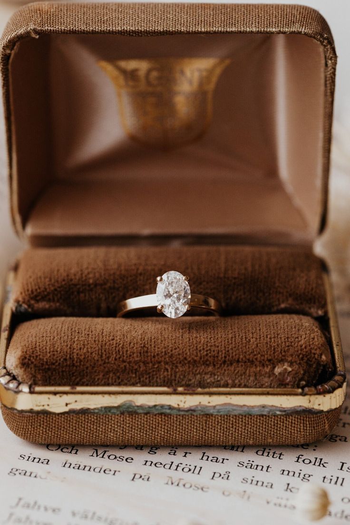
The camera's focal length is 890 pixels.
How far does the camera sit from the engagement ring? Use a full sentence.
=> The engagement ring is at a depth of 0.160 metres.
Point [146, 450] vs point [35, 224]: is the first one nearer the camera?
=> Yes
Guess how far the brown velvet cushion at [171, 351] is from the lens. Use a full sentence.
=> The brown velvet cushion at [171, 351] lies at roughly 0.156 metres from the camera.
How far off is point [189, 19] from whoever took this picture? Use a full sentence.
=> Measured from the camera, point [189, 19] is 0.160 metres away.
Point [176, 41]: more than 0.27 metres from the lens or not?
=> No
